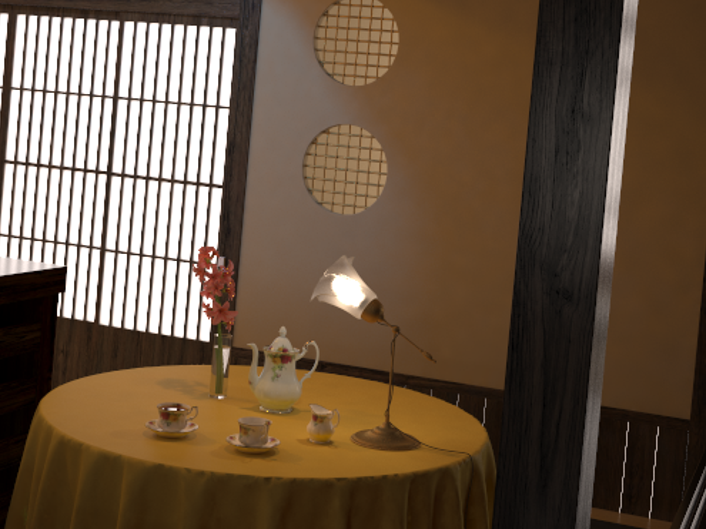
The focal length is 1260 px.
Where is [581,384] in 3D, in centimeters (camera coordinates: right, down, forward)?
(28, 15, 157)

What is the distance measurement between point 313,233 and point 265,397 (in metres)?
2.20

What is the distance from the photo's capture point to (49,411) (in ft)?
11.8

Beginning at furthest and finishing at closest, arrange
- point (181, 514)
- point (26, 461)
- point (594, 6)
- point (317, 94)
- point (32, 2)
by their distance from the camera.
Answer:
point (32, 2)
point (317, 94)
point (26, 461)
point (181, 514)
point (594, 6)

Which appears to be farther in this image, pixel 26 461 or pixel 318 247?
pixel 318 247

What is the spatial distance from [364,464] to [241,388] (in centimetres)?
85

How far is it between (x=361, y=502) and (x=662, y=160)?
2645 mm

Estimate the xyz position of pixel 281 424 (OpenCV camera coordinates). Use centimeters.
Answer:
(-20, 45, 369)

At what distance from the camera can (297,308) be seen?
5.97 m

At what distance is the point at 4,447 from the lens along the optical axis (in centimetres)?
436

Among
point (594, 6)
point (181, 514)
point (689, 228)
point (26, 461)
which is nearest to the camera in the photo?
point (594, 6)

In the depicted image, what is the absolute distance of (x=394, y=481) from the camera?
327 centimetres

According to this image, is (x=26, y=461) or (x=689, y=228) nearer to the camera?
(x=26, y=461)

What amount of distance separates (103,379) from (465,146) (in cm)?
221

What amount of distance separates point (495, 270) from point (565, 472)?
405cm

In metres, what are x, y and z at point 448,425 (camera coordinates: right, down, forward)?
(0.29, 0.48, 3.83)

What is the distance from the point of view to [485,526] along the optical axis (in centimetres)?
356

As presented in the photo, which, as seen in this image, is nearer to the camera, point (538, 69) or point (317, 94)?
point (538, 69)

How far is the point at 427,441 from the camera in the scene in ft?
11.9

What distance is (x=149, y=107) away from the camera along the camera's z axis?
8.15 meters

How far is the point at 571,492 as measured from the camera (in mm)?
1581

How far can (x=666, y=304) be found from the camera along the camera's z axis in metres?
5.35

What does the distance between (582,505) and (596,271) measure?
0.30 metres
